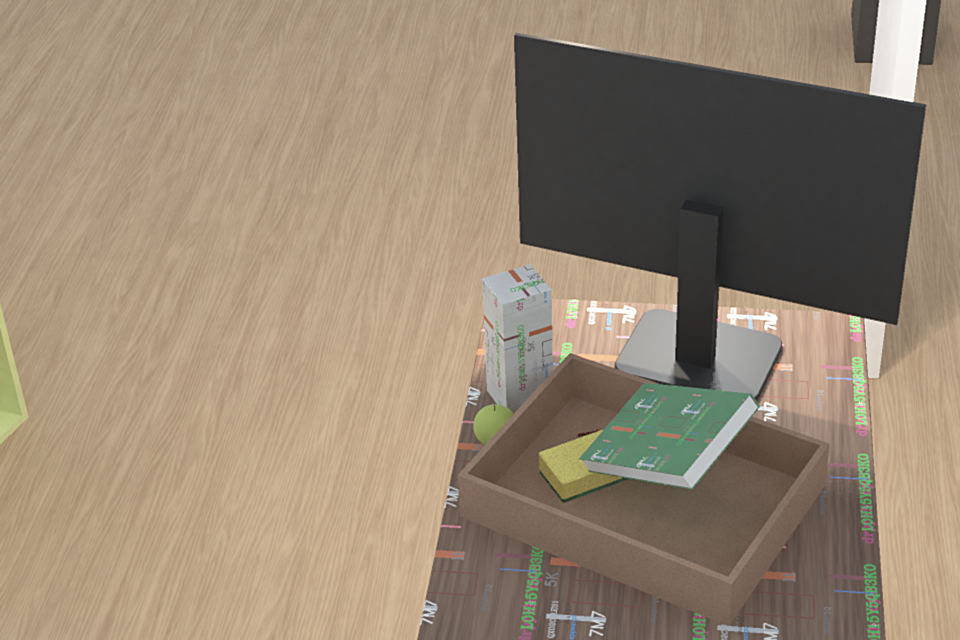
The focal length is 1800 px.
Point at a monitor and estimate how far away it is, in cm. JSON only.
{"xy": [715, 195], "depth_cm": 249.3}
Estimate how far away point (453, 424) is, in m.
3.921
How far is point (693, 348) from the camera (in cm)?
263.4
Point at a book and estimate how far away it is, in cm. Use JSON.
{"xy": [669, 434], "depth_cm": 233.4}
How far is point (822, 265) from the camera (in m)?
2.488
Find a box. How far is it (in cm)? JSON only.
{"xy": [517, 334], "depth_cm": 250.7}
